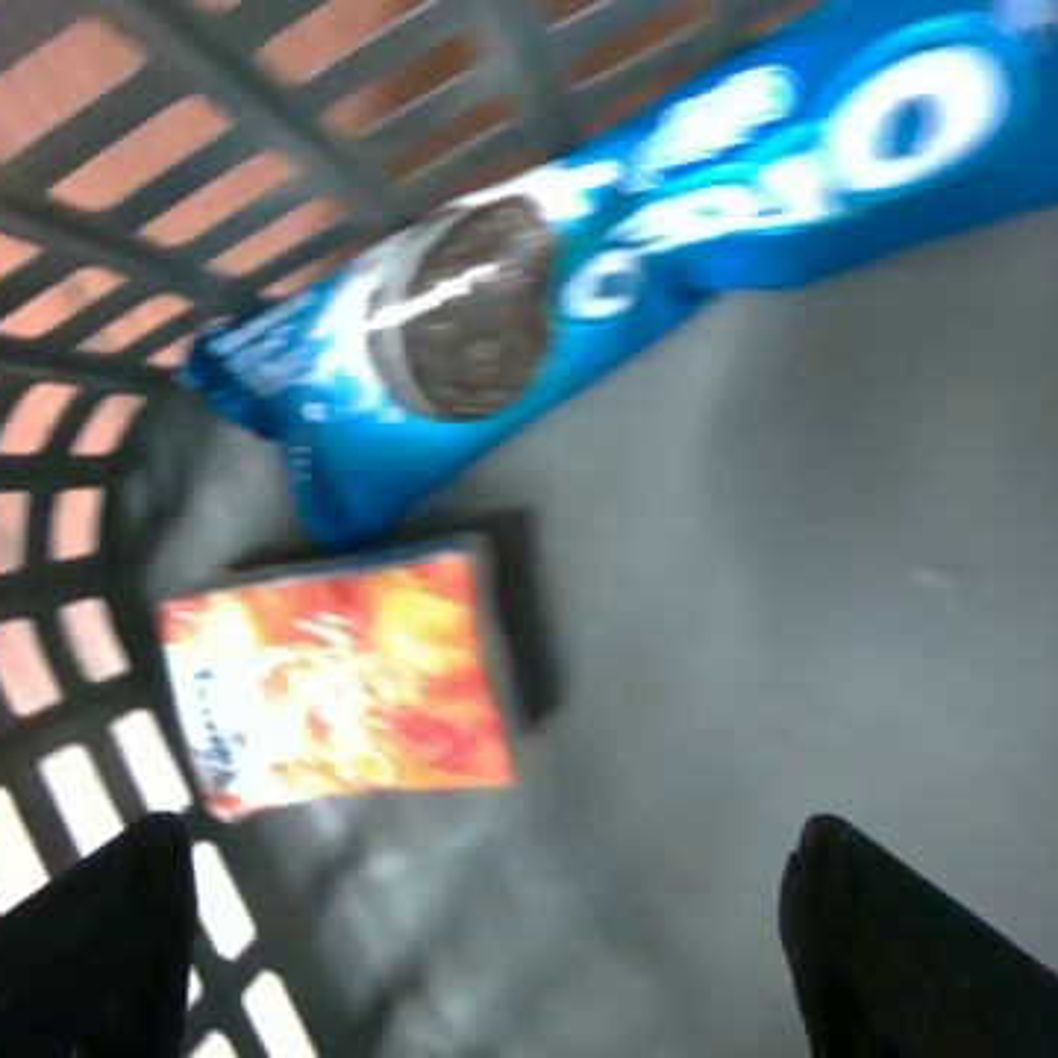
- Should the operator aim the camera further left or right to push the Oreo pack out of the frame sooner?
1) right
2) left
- 2
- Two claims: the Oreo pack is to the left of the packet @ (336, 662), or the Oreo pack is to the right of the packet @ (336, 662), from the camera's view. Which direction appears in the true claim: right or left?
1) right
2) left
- 1
